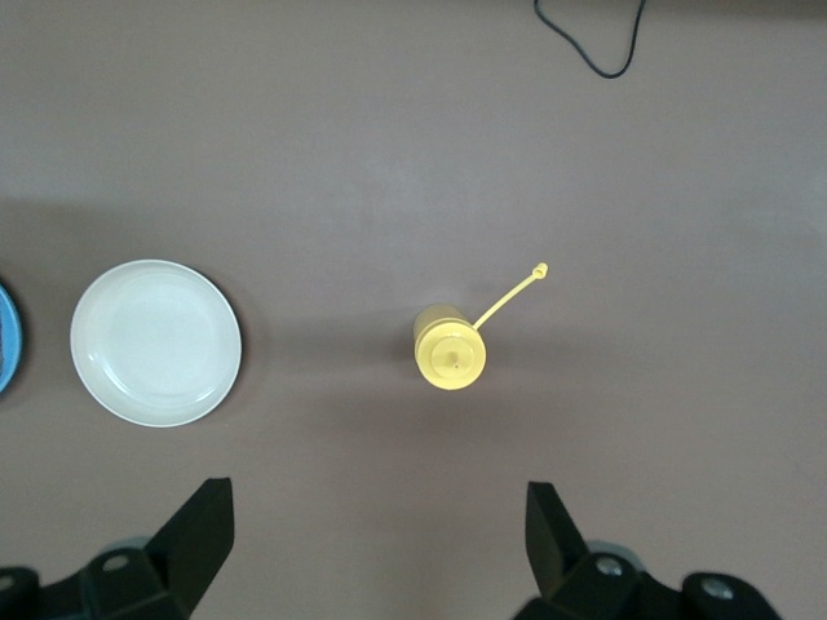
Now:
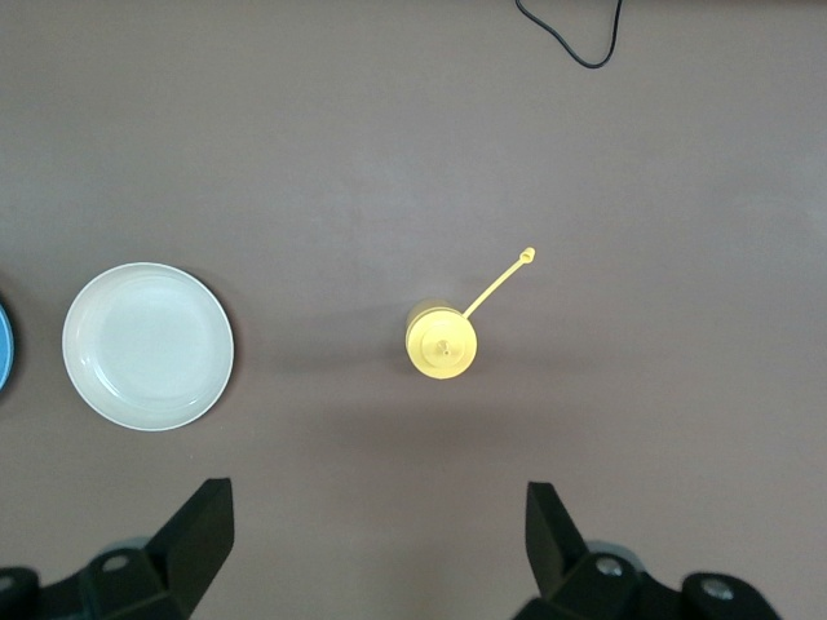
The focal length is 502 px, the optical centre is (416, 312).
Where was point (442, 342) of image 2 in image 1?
[452, 355]
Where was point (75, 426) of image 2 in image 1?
[81, 420]
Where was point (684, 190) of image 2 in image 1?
[695, 203]
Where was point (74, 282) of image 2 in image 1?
[82, 276]
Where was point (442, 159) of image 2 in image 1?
[455, 165]
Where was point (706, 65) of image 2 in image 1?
[723, 78]
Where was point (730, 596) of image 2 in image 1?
on the gripper
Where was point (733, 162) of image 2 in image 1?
[746, 176]
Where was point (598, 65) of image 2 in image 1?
[615, 75]
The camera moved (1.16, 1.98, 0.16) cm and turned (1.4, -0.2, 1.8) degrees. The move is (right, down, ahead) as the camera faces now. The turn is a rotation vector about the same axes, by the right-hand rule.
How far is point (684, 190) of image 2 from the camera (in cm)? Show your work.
Same point in image 1: (695, 203)
Lens distortion: small
With the camera's turn undone = (695, 203) rotated by (-1.4, 0.2, -1.8) degrees = (692, 207)
Shift in y = 207 - 190 = 17 px
Pixels from centre = 207 - 312 = -105 px
Depth = (focal length · move down - pixels from centre · move ahead) / shift = (502 · 1.98 - (-105) · 0.16) / 17 = (993.96 - (-16.8)) / 17 = 1010.76 / 17 = 59.5 cm
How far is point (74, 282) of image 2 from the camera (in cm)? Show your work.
Same point in image 1: (82, 276)
Lens distortion: small
With the camera's turn undone = (82, 276) rotated by (-1.4, 0.2, -1.8) degrees = (84, 299)
Shift in y = 299 - 282 = 17 px
Pixels from centre = 299 - 312 = -13 px
Depth = (focal length · move down - pixels from centre · move ahead) / shift = (502 · 1.98 - (-13) · 0.16) / 17 = (993.96 - (-2.08)) / 17 = 996.04 / 17 = 58.6 cm
